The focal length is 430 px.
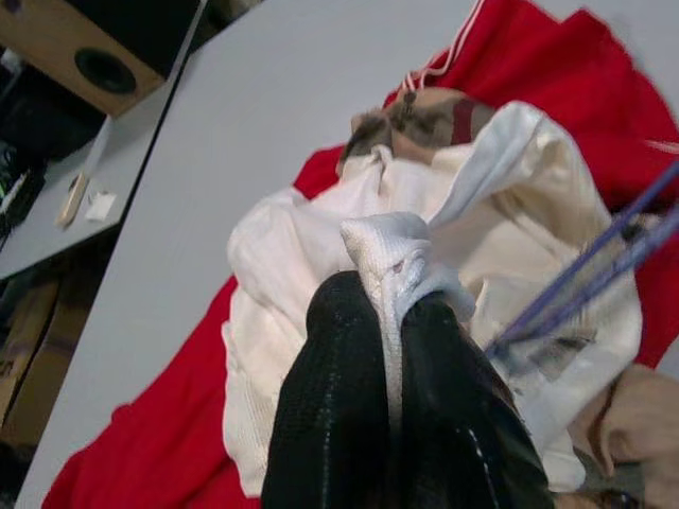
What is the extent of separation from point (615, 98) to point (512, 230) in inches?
4.36

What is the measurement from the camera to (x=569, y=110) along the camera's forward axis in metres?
0.273

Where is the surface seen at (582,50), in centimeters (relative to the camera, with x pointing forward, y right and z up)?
(28.4, 15.5, 13.7)

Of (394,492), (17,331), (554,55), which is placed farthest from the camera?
(17,331)

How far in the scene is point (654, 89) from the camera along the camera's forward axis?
25.3 centimetres

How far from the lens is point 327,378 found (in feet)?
0.198

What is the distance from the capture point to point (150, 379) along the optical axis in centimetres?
44.6

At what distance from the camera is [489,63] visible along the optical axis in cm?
33.1

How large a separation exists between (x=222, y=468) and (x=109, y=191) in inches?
24.85

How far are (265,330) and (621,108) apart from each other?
0.264 metres

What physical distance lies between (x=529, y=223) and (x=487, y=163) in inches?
1.87

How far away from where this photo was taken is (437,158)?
281 millimetres

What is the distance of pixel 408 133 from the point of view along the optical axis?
328 millimetres

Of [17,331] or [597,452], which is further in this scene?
[17,331]

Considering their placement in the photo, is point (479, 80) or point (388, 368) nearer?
point (388, 368)

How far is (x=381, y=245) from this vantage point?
0.076m

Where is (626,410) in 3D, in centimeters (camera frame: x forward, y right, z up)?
(15.7, 10.1, -5.5)

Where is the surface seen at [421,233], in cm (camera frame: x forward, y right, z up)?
(8.7, 1.5, 0.5)

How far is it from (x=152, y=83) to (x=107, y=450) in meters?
0.720

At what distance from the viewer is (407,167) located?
28.4 cm

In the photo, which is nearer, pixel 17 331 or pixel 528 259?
pixel 528 259

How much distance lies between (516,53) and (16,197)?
120.2cm

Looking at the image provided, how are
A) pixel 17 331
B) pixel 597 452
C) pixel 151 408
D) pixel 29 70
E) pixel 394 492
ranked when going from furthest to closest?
pixel 17 331 > pixel 29 70 > pixel 151 408 > pixel 597 452 > pixel 394 492
